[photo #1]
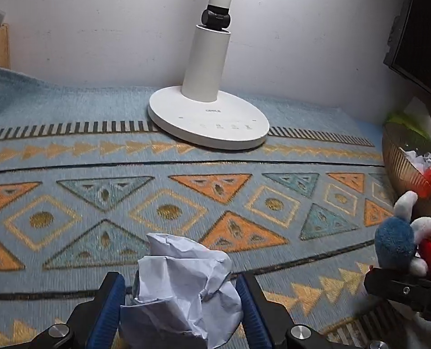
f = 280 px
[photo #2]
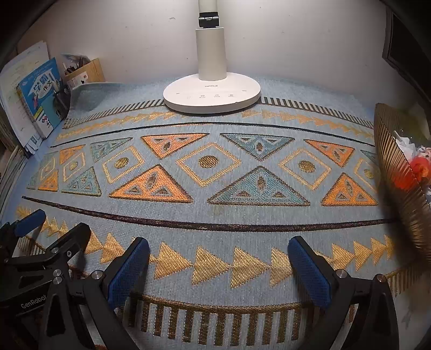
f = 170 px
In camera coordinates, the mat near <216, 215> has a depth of 12.5 cm.
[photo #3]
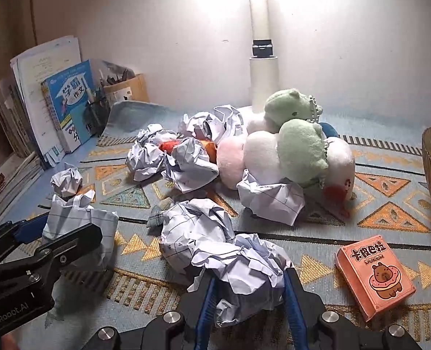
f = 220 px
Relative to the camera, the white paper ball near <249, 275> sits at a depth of 9.7 cm.
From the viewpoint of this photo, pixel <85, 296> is 15.5 cm away.
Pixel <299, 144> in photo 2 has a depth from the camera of 16.6 cm.
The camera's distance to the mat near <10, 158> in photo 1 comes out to 21.3 cm.
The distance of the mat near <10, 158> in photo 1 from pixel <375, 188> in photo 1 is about 43.9 cm.
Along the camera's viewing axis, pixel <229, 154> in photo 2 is 15.9 cm out.
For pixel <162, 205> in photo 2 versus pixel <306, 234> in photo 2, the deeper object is pixel <162, 205> in photo 2.
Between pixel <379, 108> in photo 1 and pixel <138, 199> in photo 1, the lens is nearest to pixel <138, 199> in photo 1.
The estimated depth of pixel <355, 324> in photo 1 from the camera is 16.6 cm.
